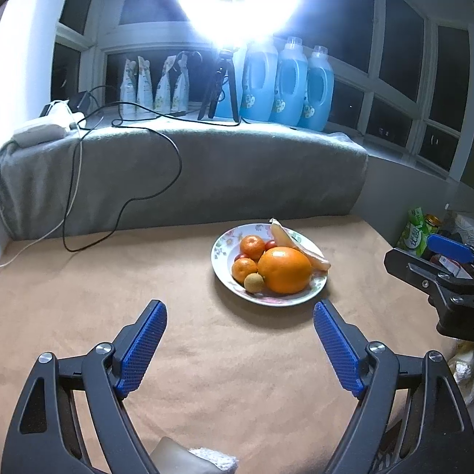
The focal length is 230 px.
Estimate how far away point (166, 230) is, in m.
0.41
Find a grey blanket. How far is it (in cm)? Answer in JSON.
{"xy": [257, 170], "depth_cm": 40.7}
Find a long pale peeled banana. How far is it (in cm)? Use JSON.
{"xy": [282, 237], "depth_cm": 31.9}
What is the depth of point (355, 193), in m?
0.49
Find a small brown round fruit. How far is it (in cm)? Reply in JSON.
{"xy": [253, 283], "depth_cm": 28.3}
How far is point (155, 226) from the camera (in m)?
0.41
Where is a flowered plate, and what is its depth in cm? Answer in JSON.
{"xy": [225, 249], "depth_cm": 35.8}
